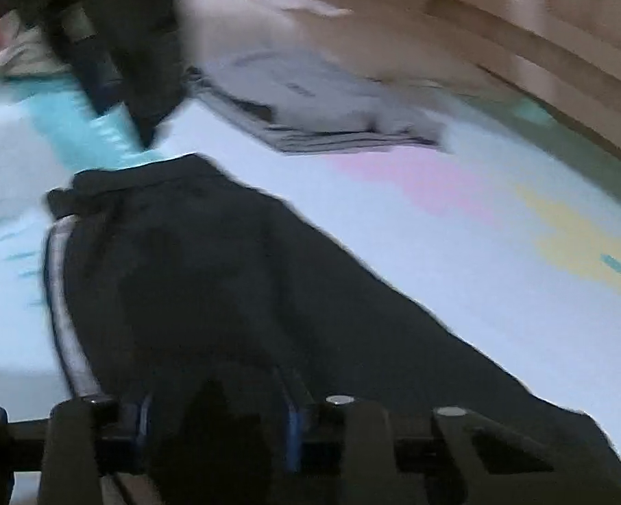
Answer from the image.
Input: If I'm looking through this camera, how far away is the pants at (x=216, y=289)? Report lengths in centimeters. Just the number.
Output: 31.2
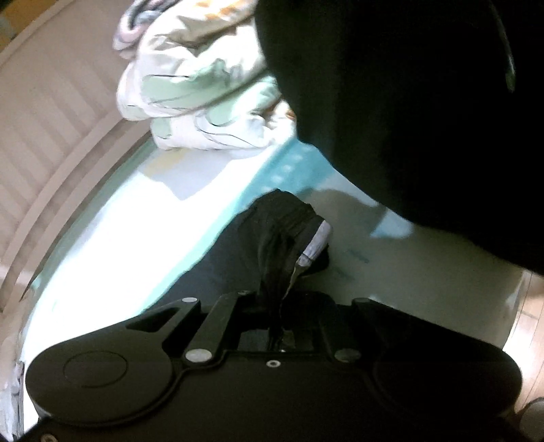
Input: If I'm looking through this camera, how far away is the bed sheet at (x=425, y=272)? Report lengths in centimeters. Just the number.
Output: 14.5
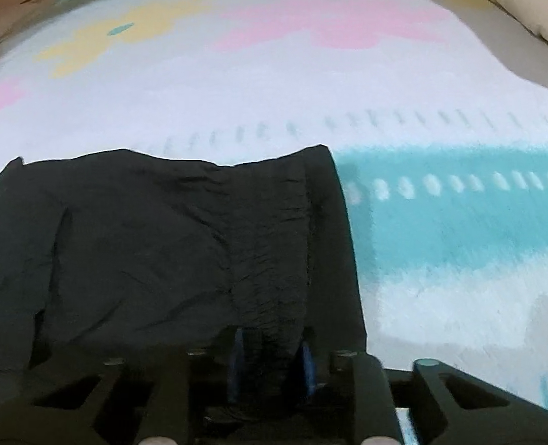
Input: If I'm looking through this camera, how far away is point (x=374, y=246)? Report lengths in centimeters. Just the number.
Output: 21.2
